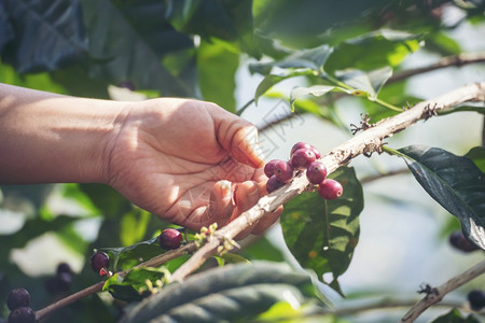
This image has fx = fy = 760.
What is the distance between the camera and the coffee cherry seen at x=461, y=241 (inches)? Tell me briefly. Maybe 15.3 in.
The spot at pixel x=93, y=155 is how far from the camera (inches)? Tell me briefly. Looks like 13.5 in.
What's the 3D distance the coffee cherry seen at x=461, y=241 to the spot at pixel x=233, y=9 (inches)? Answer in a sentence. They're about 6.6 in apart.
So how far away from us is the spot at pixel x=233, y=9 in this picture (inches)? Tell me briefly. Depth: 15.0 in.
